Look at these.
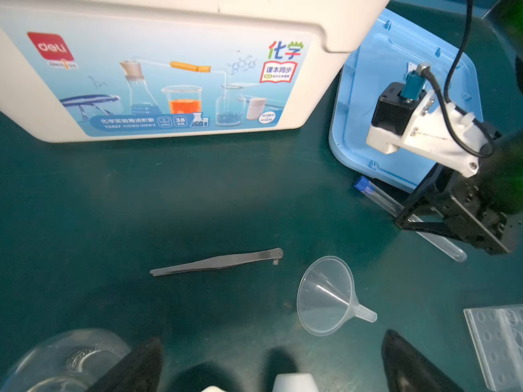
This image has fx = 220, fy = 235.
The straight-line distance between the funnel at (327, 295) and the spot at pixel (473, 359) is 0.18 m.
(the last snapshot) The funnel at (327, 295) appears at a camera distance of 0.21 m.
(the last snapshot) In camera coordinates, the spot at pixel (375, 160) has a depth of 0.29 m.
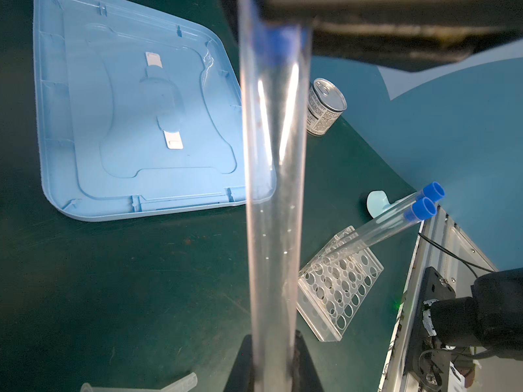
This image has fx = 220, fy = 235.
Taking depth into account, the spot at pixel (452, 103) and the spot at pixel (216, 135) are 0.47 m apart.
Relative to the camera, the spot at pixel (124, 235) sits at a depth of 0.22 m.
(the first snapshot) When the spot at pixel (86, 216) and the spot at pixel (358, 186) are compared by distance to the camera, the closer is the spot at pixel (86, 216).
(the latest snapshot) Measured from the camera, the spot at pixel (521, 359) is 0.22 m away.
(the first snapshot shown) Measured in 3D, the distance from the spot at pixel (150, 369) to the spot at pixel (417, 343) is 0.26 m.
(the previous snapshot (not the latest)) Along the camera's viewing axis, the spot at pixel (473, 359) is 0.21 m out.
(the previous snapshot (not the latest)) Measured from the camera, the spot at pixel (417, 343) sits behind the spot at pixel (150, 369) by 0.13 m.
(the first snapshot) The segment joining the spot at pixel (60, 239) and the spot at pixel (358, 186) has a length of 0.30 m.
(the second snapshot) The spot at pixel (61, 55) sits 0.28 m from the camera.
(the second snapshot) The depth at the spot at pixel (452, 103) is 0.44 m.
